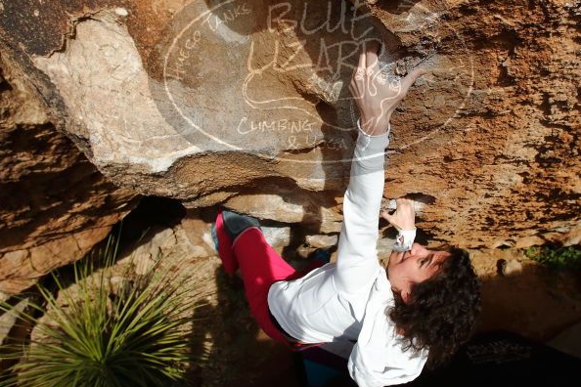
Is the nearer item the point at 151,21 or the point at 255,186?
the point at 151,21

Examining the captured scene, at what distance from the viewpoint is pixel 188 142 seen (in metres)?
1.46

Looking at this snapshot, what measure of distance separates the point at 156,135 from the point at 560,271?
8.95 feet

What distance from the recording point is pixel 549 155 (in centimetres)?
167

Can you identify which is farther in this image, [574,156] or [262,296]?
[262,296]

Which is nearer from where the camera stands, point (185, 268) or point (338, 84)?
point (338, 84)

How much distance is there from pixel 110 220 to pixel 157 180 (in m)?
0.98

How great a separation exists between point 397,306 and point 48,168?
1449 mm

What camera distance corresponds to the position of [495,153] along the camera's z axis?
1643 mm

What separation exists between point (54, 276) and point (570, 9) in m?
2.73

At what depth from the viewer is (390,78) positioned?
1229 millimetres

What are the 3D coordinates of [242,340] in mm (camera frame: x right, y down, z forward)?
(-297, 917, 2798)

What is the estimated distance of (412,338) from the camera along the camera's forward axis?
4.83 feet

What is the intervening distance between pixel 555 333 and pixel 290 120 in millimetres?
2347

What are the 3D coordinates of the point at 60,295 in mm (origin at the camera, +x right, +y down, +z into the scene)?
(-1405, 623, 2811)

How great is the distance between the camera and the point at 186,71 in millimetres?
1340

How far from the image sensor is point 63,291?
8.44 ft

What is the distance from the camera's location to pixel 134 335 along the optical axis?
263 cm

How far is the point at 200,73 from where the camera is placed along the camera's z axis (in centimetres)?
135

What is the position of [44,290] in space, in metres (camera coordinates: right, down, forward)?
(-1.37, 0.54, 2.57)

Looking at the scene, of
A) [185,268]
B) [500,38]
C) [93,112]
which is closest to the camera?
[500,38]

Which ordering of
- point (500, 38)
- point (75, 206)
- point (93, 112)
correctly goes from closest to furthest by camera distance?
1. point (500, 38)
2. point (93, 112)
3. point (75, 206)

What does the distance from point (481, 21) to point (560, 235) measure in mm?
2035
